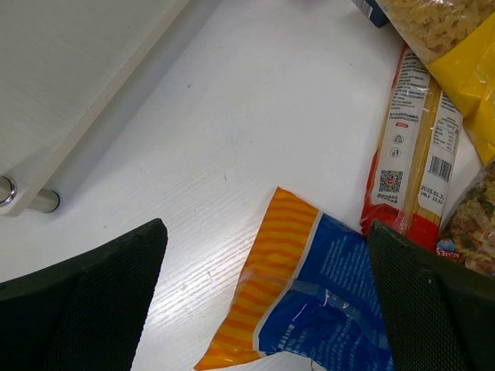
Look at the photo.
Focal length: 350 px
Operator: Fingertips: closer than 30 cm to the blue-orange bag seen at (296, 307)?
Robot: Yes
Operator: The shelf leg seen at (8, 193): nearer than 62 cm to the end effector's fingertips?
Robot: Yes
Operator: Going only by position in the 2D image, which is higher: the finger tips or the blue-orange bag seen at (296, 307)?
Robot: The finger tips
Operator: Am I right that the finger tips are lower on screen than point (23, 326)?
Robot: No
